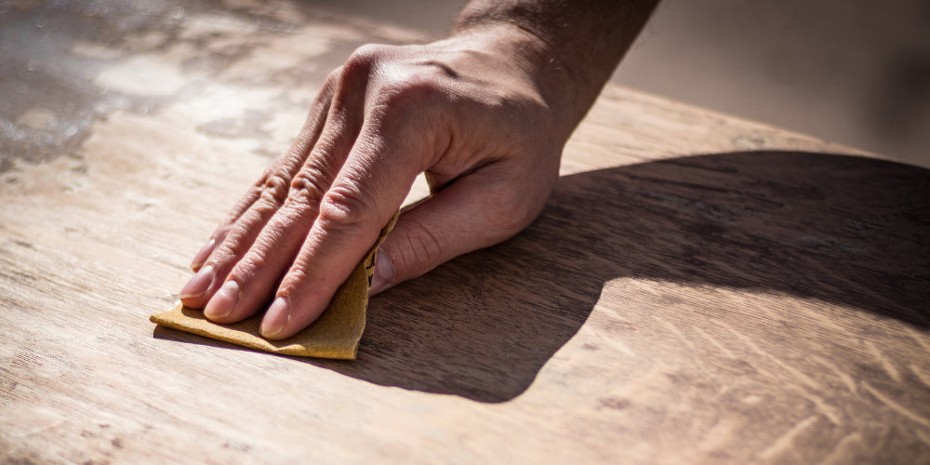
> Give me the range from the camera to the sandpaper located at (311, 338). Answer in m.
Estimated at 0.258 m.
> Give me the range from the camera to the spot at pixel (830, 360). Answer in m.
Estimated at 0.252 m.
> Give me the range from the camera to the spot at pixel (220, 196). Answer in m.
Estimated at 0.349 m.
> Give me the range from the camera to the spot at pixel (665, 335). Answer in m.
Estimated at 0.264 m.
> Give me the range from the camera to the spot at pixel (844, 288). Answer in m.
Estimated at 0.291 m.
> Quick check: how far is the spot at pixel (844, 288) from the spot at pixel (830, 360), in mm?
They're about 52 mm apart.
